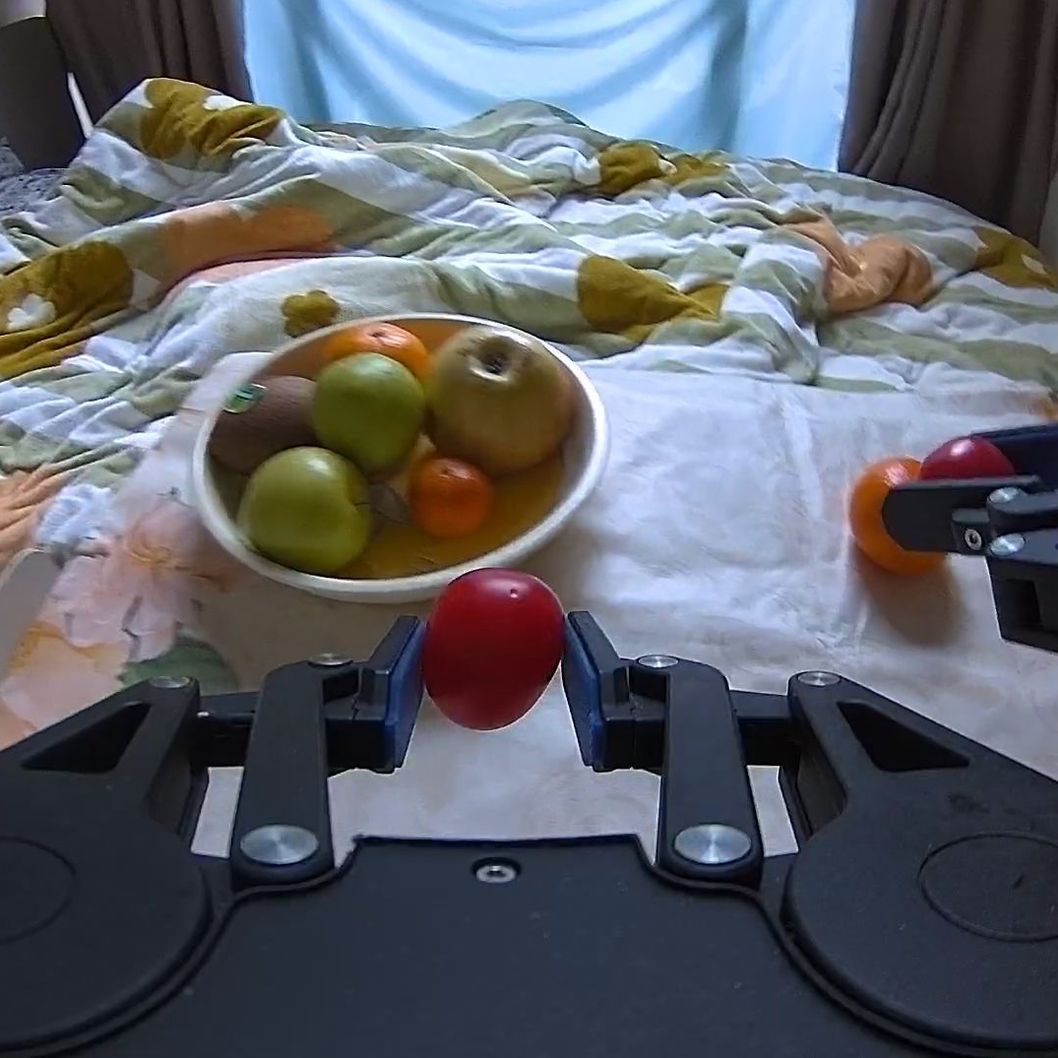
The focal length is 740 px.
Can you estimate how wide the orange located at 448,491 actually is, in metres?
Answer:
approx. 0.036 metres
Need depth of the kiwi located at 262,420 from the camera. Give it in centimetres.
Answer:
approx. 32.4 centimetres
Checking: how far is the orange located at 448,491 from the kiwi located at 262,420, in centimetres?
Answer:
approx. 9.4 centimetres
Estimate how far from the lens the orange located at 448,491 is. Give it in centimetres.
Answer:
approx. 30.7 centimetres
